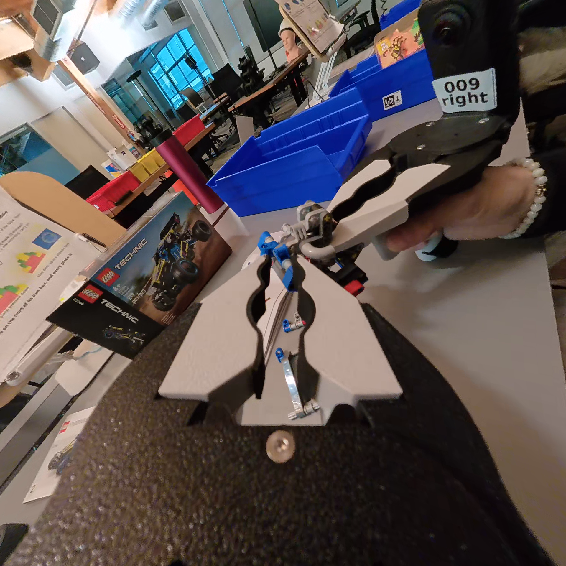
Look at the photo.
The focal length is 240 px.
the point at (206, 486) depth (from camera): 44 millimetres
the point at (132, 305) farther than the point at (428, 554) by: 325 millimetres
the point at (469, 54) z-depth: 151 millimetres
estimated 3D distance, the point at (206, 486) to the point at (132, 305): 385 millimetres
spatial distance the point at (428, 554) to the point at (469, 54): 240 millimetres
